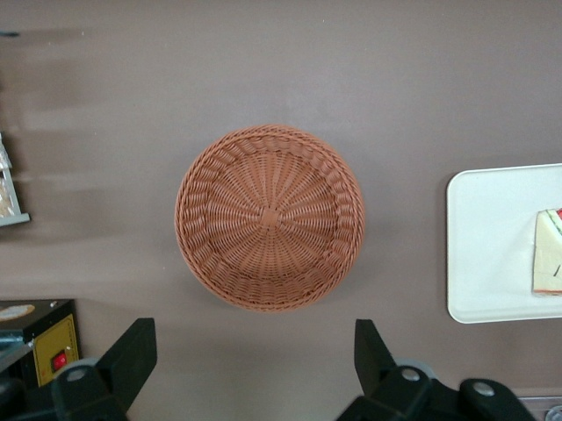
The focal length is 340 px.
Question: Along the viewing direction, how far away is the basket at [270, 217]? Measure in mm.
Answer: 567 mm

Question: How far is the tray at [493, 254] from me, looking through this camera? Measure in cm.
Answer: 57.8 cm

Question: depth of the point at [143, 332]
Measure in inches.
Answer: 5.3 in

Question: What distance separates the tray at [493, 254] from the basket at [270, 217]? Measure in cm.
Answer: 38.6 cm

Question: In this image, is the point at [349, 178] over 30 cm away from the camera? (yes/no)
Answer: yes

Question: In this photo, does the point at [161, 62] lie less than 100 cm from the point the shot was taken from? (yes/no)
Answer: yes

